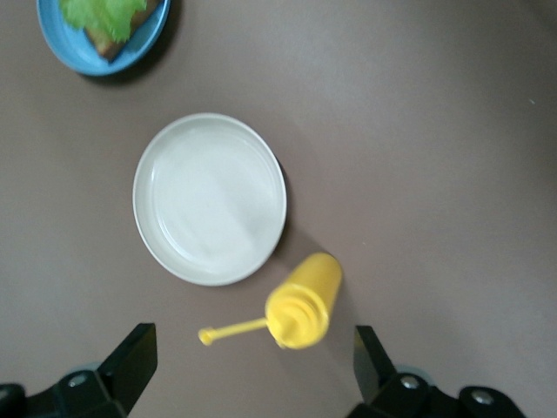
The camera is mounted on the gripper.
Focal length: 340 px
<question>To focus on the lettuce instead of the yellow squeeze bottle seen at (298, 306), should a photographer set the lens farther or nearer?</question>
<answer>Farther</answer>
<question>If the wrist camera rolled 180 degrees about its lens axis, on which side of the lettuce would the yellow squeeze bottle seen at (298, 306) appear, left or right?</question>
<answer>Left</answer>
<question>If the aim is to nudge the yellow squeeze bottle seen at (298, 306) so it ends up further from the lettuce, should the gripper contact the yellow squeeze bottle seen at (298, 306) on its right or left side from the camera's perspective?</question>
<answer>Left</answer>
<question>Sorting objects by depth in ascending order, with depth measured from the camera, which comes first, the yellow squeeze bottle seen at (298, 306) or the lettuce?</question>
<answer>The yellow squeeze bottle</answer>
